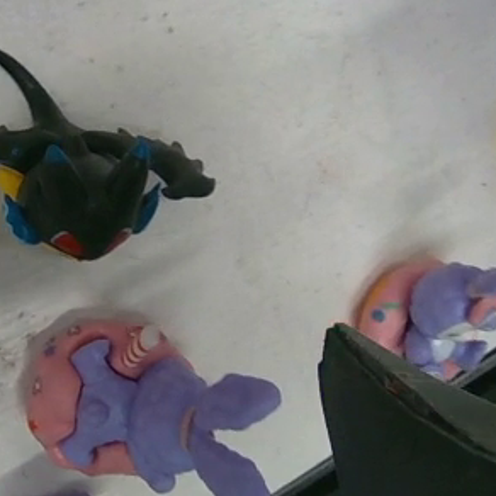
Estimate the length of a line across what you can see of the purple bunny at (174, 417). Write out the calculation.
True size ≈ 4.4 cm
Opposite edges: (156, 489), (188, 366)
Size in pixels = √((188 - 156)² + (489 - 366)²) = 127 px
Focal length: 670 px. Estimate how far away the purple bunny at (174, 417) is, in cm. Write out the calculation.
Distance = focal length × true size / size in pixels = 670 × 4.4 / 127 = 23.2 cm
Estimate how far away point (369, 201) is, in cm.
28.8
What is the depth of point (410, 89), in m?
0.29
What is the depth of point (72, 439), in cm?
23.1
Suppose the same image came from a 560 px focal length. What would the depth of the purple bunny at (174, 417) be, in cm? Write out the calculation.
Distance = focal length × true size / size in pixels = 560 × 4.4 / 127 = 19.4 cm
